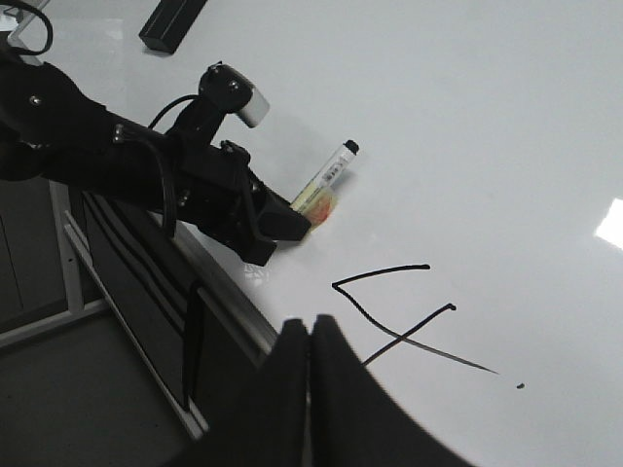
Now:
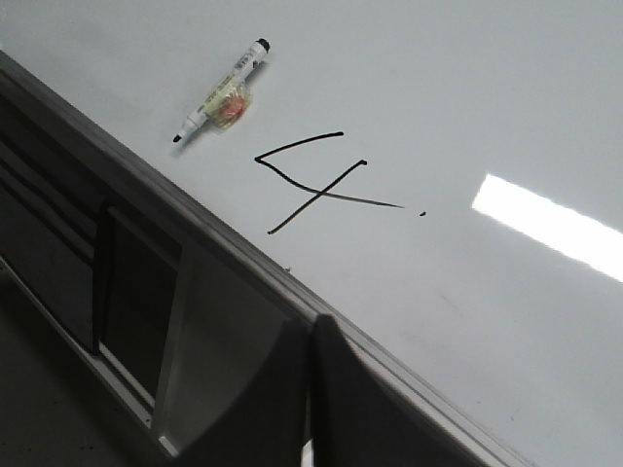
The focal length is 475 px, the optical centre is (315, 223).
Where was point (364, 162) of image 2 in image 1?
[452, 307]
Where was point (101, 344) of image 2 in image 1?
[191, 402]
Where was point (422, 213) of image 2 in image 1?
[520, 385]
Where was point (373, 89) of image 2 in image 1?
[468, 216]
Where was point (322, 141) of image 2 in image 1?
[406, 273]
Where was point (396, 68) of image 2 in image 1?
[497, 193]
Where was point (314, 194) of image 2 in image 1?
[394, 337]
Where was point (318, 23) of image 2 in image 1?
[410, 130]
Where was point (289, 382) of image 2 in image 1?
on the gripper
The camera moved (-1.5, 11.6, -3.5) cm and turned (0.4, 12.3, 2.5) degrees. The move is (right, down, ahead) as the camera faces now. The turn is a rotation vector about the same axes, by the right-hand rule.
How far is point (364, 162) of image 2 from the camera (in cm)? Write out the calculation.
In image 1: (452, 307)
Lens distortion: small
Without the rotation = (452, 307) rotated by (-0.4, -12.3, -2.5) degrees = (350, 304)
Shift in y = 304 − 162 = 142 px
Pixels from centre = 304 − 223 = 81 px
Depth = (focal length × move down − pixels from centre × move ahead) ÷ shift = (475 × 11.6 − 81 × (-3.5)) ÷ 142 = (5510 − (-283.5)) ÷ 142 = 5793.5 ÷ 142 = 40.8 cm
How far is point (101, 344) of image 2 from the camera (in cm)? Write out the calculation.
In image 1: (191, 402)
Lens distortion: small
Without the rotation = (191, 402) rotated by (-0.4, -12.3, -2.5) degrees = (82, 429)
Shift in y = 429 − 344 = 85 px
Pixels from centre = 429 − 223 = 206 px
Depth = (focal length × move down − pixels from centre × move ahead) ÷ shift = (475 × 11.6 − 206 × (-3.5)) ÷ 85 = (5510 − (-721)) ÷ 85 = 6231 ÷ 85 = 73.3 cm
